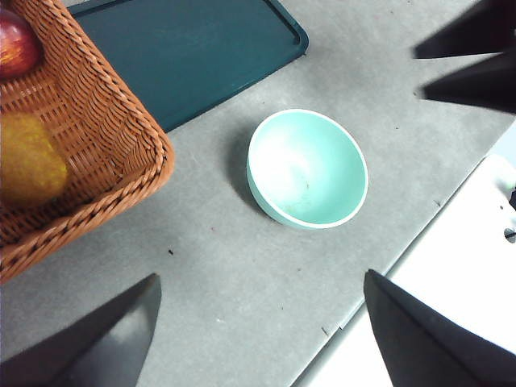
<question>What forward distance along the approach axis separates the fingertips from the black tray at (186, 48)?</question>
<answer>approx. 328 millimeters</answer>
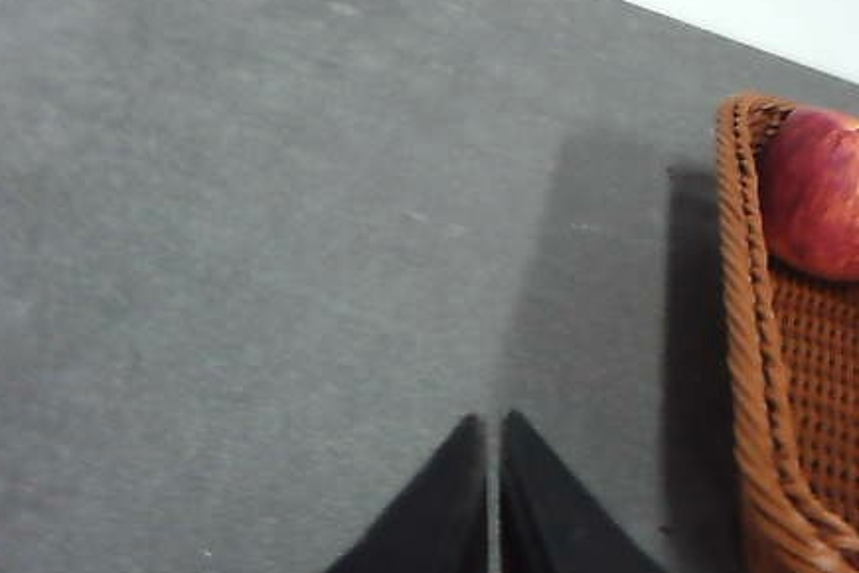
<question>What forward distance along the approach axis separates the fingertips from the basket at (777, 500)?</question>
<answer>approx. 71 millimeters</answer>
